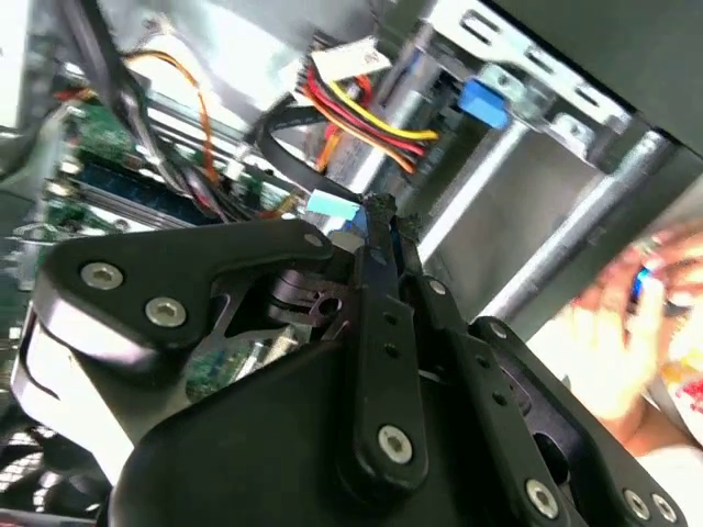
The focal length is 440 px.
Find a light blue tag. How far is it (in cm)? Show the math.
Position in the image: (331, 204)
Opposite edges: (309, 199), (355, 215)
Apparent size = √((355 - 309)² + (215 - 199)²) = 49 px
True size ≈ 1.7 cm
Depth = focal length × true size / apparent size = 440 × 1.7 / 49 = 15.3 cm
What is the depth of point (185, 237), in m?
0.089
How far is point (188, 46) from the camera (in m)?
0.269
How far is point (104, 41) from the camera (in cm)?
15.9
